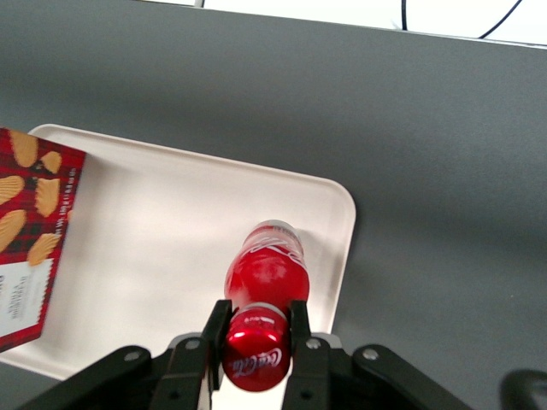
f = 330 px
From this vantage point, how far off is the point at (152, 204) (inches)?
~14.1 inches
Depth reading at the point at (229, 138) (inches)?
~13.8 inches
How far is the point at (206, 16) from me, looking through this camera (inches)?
~14.3 inches
